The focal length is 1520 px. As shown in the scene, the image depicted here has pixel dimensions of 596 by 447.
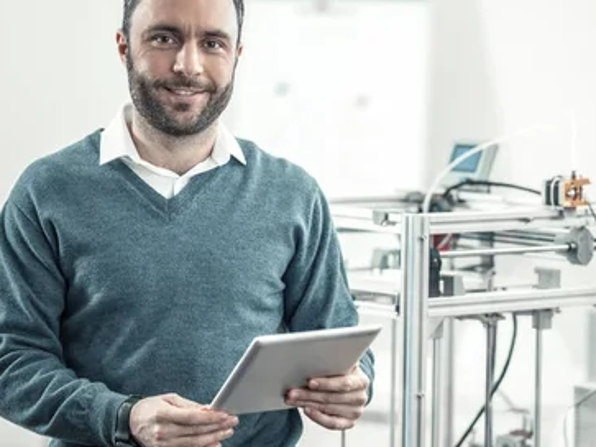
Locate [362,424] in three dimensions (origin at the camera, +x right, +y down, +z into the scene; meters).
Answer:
(0.19, 0.59, 4.49)

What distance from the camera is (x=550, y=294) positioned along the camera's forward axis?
2.48 m

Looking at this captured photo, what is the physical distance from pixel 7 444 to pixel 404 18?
249 centimetres

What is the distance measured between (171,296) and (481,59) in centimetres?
397

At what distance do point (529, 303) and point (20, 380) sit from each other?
2.96 ft

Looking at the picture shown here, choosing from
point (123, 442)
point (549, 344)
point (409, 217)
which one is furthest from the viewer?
point (549, 344)

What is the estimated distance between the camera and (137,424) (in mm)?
1836

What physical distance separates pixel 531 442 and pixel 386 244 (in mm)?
452

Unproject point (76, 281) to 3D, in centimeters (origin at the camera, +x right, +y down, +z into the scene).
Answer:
(-29, 8, 197)

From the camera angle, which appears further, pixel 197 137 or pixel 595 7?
pixel 595 7

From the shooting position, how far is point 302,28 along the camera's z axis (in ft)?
19.2

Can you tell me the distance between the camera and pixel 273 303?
205 cm

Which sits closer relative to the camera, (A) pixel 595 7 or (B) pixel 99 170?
(B) pixel 99 170

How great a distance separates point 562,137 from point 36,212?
3.96 m

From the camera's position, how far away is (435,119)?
5801 mm

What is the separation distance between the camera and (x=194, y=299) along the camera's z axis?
196 centimetres

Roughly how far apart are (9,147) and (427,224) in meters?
4.38

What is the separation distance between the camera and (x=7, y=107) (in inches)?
254

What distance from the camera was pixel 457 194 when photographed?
9.19ft

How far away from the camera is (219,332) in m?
1.97

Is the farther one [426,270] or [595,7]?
[595,7]

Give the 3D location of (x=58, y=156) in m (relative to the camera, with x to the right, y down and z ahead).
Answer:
(-0.32, -0.09, 2.03)

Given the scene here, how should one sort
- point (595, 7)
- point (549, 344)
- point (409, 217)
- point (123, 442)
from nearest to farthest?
1. point (123, 442)
2. point (409, 217)
3. point (549, 344)
4. point (595, 7)
